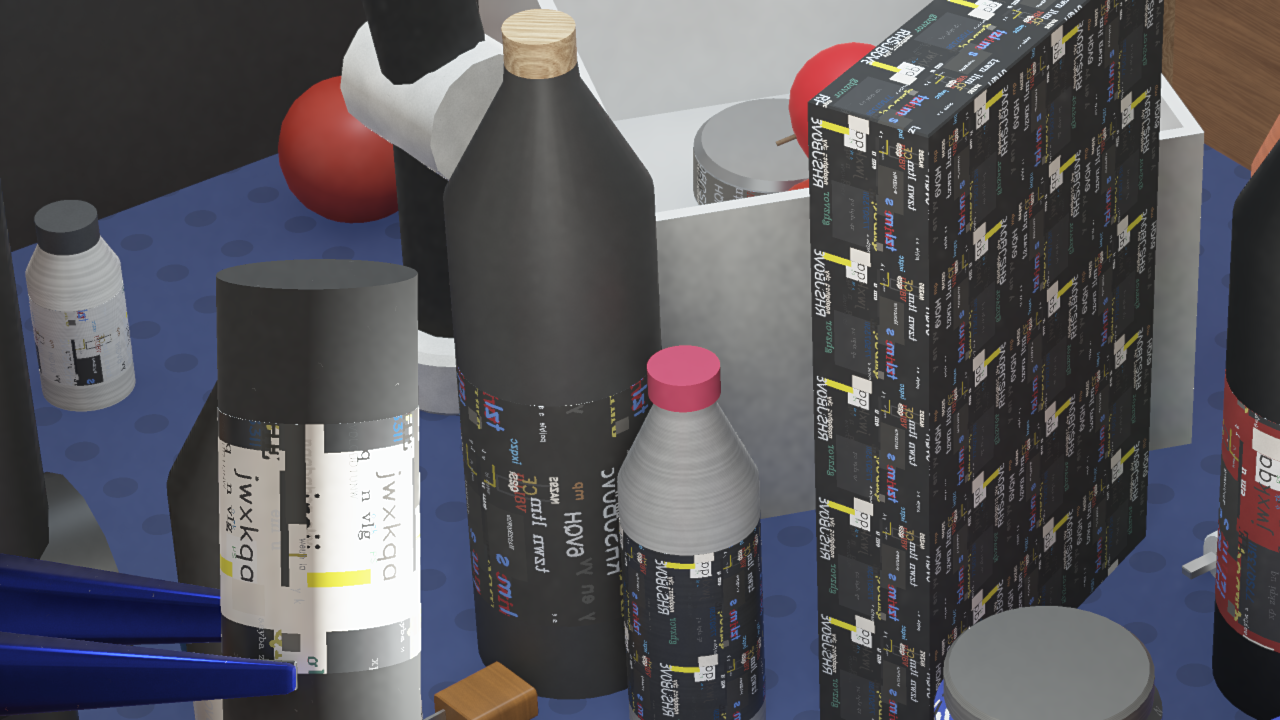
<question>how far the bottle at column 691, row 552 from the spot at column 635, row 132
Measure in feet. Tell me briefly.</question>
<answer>I'd say 1.8ft.</answer>
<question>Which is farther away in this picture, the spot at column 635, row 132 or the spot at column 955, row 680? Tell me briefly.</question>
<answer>I'd go with the spot at column 635, row 132.</answer>
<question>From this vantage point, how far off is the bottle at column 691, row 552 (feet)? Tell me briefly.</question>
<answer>The bottle at column 691, row 552 sits about 5.6ft away.</answer>
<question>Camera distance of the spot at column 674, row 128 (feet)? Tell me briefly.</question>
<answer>It's 7.2ft away.</answer>
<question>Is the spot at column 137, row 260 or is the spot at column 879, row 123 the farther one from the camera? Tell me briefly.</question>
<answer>I think the spot at column 137, row 260.</answer>
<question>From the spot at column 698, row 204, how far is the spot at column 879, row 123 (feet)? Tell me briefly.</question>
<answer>The distance is about 1.7ft.</answer>
